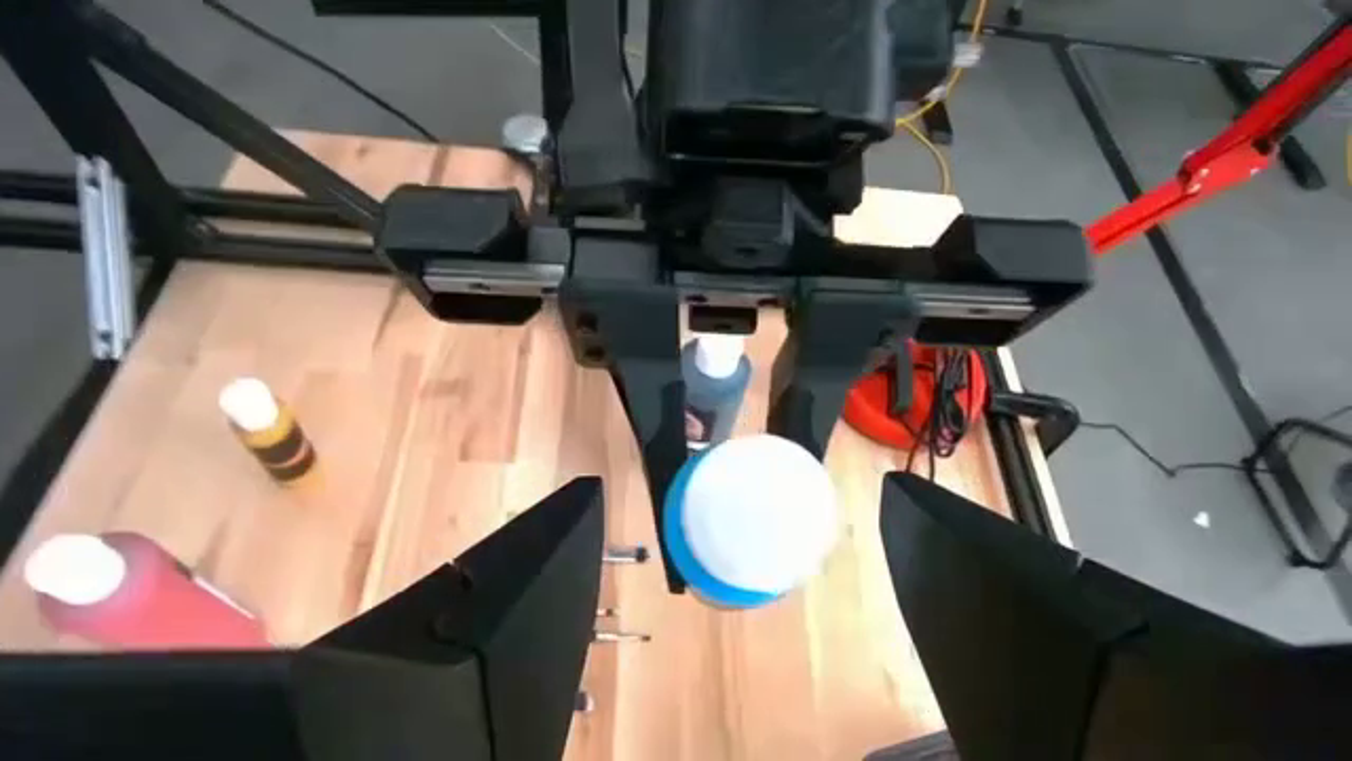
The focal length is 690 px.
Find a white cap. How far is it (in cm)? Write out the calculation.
Position in the image: (77, 567)
Opposite edges: (74, 535), (74, 603)
Apparent size = 603 - 535 = 68 px
Actual size ~ 3.1 cm
Depth = focal length * actual size / apparent size = 690 * 3.1 / 68 = 31.5 cm
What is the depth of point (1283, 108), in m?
0.409
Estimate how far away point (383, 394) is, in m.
0.554
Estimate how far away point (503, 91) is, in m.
2.070
